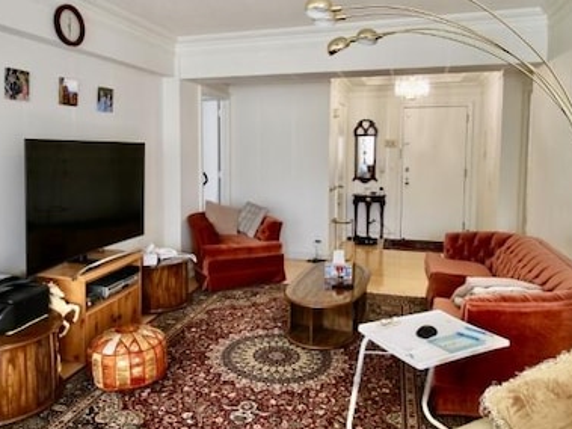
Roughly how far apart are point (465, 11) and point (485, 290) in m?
2.26

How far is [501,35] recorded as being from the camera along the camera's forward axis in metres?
4.00

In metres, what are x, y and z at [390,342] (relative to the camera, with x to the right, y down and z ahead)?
(0.46, 0.57, 2.27)

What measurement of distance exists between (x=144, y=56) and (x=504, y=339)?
3.56 meters

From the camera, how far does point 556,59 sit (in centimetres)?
375

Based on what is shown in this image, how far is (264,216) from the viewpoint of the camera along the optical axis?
5555 millimetres

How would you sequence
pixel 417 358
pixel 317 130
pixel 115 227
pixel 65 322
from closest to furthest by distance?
1. pixel 417 358
2. pixel 65 322
3. pixel 115 227
4. pixel 317 130

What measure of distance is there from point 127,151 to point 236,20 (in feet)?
4.77

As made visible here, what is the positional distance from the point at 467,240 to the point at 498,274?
584 millimetres

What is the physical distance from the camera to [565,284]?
2.75 meters

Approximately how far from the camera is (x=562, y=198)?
3.59 meters

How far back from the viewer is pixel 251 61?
182 inches

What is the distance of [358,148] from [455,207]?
5.55 ft

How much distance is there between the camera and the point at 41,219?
9.60ft

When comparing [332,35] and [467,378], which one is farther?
[332,35]

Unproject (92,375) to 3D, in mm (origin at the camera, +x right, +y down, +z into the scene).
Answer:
(-1180, 974, 2945)

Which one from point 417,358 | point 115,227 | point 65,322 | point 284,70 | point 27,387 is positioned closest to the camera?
point 417,358

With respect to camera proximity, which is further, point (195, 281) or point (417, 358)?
point (195, 281)

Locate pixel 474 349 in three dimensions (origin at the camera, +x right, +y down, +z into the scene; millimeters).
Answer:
(806, 578, 2191)

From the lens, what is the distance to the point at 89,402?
107 inches

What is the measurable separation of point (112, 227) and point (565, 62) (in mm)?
3494

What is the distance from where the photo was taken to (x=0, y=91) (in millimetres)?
2934

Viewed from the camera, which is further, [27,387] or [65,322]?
[65,322]
